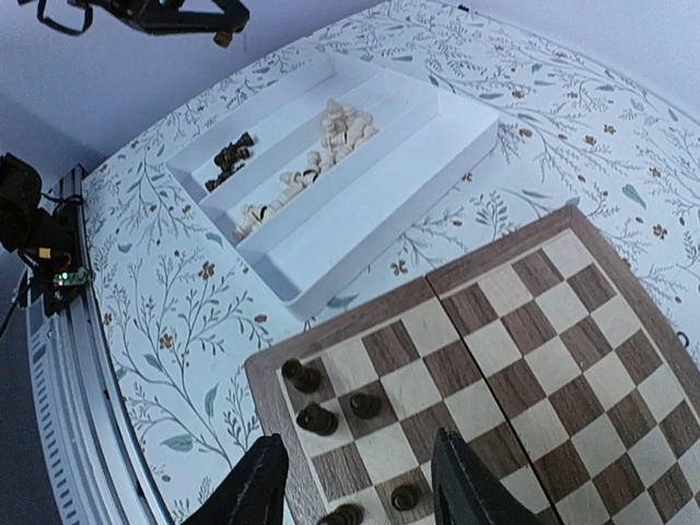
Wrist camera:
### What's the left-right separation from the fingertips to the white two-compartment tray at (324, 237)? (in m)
Left by 0.024 m

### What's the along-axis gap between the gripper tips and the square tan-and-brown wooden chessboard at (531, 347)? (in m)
0.109 m

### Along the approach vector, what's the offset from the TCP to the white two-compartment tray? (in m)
0.240 m

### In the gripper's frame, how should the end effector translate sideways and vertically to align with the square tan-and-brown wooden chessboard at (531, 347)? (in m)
Right by 0.114 m, down by 0.055 m

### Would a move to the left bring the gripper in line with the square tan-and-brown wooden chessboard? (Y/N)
N

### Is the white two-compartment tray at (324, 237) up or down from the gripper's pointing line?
Down

